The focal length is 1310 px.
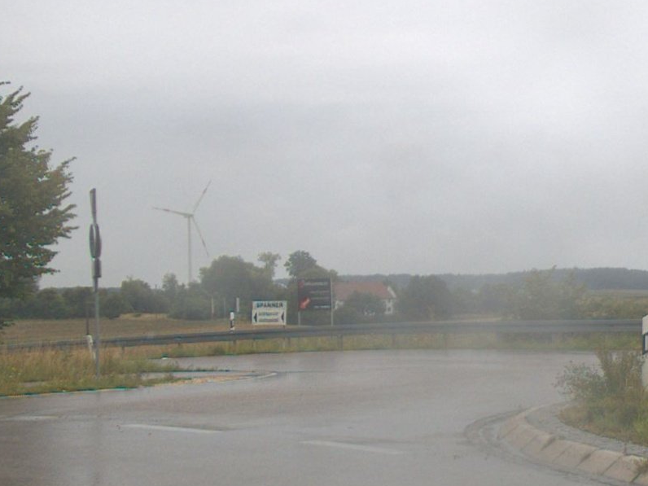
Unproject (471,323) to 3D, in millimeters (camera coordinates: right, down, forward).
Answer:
(4313, 2255, 38354)

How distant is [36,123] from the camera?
95.5 ft

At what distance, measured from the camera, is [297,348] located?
42455mm

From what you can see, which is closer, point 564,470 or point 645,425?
point 564,470

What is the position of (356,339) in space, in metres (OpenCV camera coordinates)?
(1.05, 2.90, 41.43)

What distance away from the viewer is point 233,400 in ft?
63.7

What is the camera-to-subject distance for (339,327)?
41.6 m

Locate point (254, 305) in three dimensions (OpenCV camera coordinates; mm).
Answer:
(-2223, 1944, 43461)

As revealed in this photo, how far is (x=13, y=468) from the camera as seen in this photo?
1195 cm

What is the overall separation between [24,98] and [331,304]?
14.6m

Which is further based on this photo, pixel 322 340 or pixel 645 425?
pixel 322 340

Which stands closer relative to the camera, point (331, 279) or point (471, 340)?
point (471, 340)

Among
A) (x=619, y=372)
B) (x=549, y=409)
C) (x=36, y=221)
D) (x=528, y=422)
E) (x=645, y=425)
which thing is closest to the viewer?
(x=645, y=425)

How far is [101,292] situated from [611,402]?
1406 centimetres

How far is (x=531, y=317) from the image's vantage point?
3995 cm

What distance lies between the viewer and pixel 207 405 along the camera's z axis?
18.4 meters

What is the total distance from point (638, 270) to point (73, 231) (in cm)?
1533

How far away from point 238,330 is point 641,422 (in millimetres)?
31978

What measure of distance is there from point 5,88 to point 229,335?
15.3 meters

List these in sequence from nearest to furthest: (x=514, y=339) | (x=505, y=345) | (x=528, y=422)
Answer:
(x=528, y=422) → (x=505, y=345) → (x=514, y=339)

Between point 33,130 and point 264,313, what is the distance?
50.7ft

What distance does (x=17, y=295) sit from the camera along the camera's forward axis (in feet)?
99.3

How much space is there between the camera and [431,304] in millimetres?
43055
